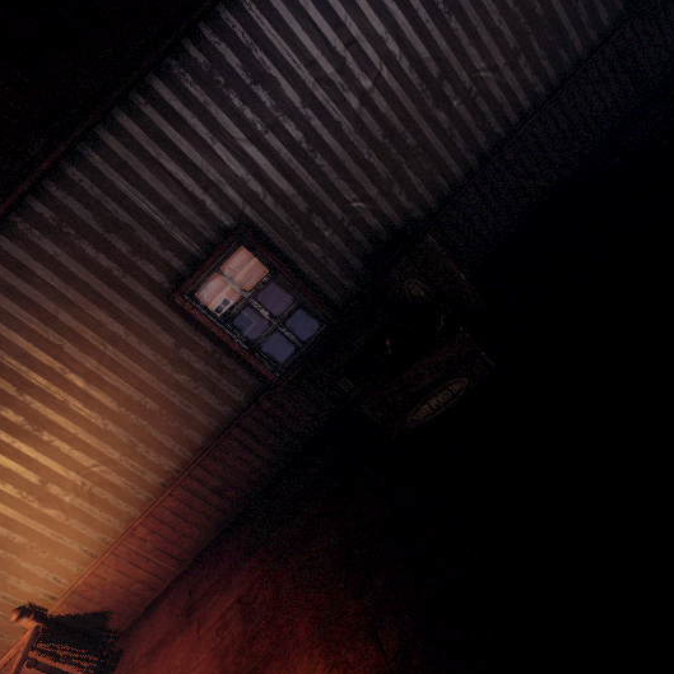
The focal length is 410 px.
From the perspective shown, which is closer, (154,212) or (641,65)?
(154,212)

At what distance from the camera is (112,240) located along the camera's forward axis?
3.93 meters

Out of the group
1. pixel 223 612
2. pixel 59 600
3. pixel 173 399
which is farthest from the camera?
pixel 59 600

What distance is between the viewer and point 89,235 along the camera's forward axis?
12.7 feet

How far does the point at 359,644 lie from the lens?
2.74 meters

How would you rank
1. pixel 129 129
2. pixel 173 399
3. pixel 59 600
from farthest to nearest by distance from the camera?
pixel 59 600 > pixel 173 399 > pixel 129 129

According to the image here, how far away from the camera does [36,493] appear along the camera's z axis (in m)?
4.42

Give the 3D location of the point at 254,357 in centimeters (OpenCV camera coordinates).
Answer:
(-91, 21, 451)

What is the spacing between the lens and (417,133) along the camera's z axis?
4.34 meters

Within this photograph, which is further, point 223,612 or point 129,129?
point 223,612

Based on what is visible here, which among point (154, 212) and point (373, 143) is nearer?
point (154, 212)

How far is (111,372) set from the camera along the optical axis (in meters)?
4.26

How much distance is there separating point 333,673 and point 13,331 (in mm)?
3985

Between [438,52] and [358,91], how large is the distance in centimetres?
97

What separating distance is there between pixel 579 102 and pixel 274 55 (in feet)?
11.6

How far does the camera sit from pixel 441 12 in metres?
4.06

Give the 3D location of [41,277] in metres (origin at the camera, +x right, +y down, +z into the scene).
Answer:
(-2.78, -0.57, 3.87)

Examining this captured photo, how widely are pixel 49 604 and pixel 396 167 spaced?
6.28m

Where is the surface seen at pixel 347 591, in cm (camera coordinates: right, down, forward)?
(8, 188, 309)

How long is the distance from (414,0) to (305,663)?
5847 millimetres

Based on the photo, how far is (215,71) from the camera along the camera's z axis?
3.75m

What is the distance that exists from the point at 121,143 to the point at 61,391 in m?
2.51

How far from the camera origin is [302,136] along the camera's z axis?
4075 mm
